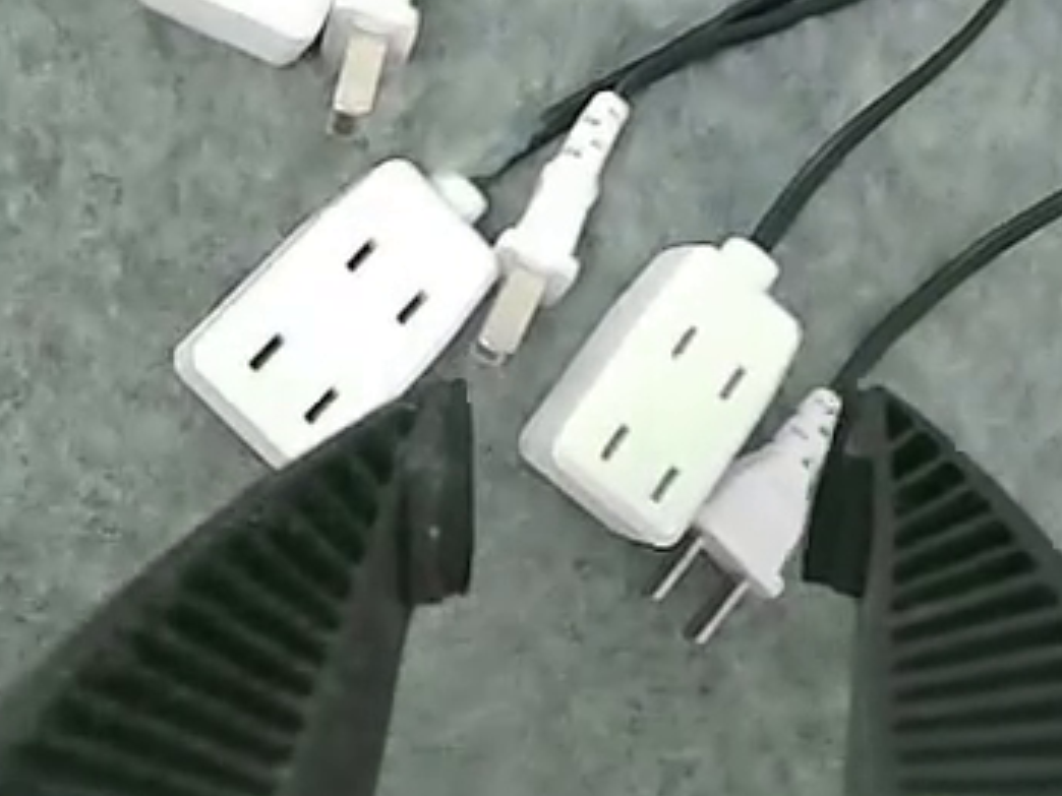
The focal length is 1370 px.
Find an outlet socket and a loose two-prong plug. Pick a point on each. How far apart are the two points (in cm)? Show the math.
Outlet socket: at (657, 385), depth ≈ 23.4 cm
Loose two-prong plug: at (752, 516), depth ≈ 24.6 cm
Gap in the image plane ≈ 3.0 cm
Depth gap = 24.6 - 23.4 = 1.2 cm
Distance = sqrt(gap in the image plane^2 + depth gap^2) = sqrt(3.0^2 + 1.2^2) = 3.2 cm
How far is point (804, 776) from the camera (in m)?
0.260
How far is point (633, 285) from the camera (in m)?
0.256
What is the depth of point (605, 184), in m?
0.257
